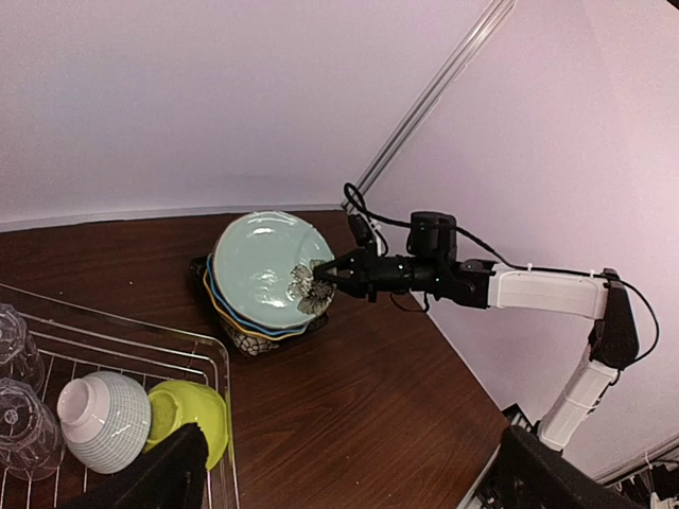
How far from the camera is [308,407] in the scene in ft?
1.634

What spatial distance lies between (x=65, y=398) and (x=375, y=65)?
2.435ft

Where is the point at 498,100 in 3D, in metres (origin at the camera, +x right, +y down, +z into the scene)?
(0.346, -0.383, 0.721)

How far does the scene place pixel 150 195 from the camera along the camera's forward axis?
57.0cm

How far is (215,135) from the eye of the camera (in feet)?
1.855

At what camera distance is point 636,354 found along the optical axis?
1.220 feet

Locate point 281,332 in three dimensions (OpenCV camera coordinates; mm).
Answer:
(-98, 97, 506)

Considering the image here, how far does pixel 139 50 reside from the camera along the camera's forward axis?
0.363 meters

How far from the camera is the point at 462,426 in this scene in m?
0.638

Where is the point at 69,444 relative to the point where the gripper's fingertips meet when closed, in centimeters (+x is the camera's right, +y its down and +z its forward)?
(-26.8, 11.8, 14.6)

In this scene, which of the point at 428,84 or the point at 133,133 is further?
the point at 428,84

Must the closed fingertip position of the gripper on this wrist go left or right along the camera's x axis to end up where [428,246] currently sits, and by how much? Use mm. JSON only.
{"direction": "right", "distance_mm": 116}

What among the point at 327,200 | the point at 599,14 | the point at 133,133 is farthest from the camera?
the point at 327,200

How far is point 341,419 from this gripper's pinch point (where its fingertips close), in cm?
46.0

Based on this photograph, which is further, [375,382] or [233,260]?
[375,382]

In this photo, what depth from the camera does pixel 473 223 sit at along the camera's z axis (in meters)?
0.807

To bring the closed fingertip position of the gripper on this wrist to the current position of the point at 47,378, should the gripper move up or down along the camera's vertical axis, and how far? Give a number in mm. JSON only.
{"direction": "down", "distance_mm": 74}

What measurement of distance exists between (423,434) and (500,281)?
305 mm

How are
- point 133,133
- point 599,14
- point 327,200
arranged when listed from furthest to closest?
point 327,200, point 599,14, point 133,133

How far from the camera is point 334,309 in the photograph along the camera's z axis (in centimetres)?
68.1

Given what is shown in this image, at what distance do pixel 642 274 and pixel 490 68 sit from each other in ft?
1.886

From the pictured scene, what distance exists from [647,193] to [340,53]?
670mm

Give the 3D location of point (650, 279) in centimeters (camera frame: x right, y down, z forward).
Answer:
(62.2, 2.9, 55.5)

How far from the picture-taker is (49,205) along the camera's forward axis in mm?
431

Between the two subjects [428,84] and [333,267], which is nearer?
[333,267]

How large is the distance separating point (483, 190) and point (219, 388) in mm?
685

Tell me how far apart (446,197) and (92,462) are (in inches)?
33.28
